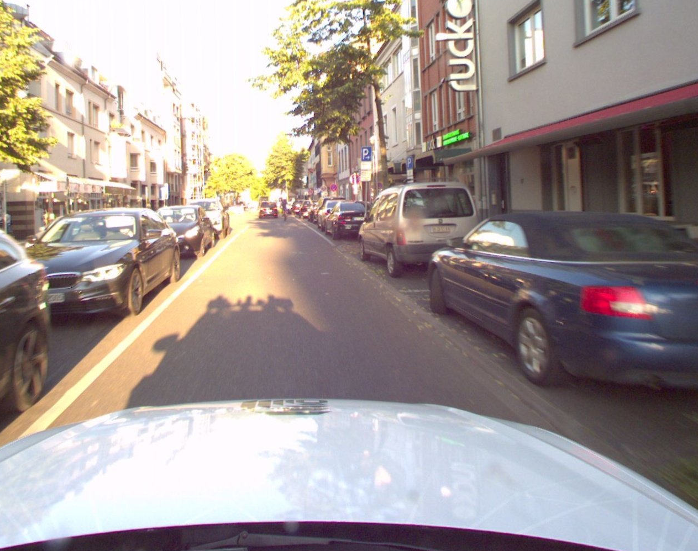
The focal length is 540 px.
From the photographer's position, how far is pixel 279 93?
1580 centimetres

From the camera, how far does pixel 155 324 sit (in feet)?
21.6

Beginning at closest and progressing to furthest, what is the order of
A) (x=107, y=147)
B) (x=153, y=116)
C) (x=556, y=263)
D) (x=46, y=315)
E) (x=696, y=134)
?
(x=46, y=315), (x=556, y=263), (x=696, y=134), (x=107, y=147), (x=153, y=116)

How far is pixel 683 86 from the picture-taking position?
8.97 metres

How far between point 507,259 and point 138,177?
47488 mm

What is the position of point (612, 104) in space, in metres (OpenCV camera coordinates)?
(5.01, -3.29, 10.73)

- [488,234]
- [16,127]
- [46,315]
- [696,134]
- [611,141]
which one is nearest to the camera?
[46,315]

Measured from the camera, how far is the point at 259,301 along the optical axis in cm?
815

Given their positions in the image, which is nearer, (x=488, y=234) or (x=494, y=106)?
(x=488, y=234)

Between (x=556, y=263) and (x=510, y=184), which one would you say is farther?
(x=510, y=184)

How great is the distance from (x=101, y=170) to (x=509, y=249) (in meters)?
39.1

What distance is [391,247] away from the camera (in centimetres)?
1073

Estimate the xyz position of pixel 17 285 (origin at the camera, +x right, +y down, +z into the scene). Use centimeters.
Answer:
(-241, 8, 366)

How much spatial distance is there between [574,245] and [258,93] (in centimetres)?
1285

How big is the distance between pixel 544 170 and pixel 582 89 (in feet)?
7.85

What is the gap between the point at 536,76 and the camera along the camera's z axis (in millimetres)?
13778

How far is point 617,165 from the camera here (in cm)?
1131

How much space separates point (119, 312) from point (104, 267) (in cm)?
60

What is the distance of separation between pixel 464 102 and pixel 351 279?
36.4 ft

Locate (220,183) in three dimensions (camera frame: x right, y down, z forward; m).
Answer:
(-17.04, -11.89, 68.05)

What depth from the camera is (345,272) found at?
11345mm

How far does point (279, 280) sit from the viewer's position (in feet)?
33.9

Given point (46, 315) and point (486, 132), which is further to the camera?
point (486, 132)
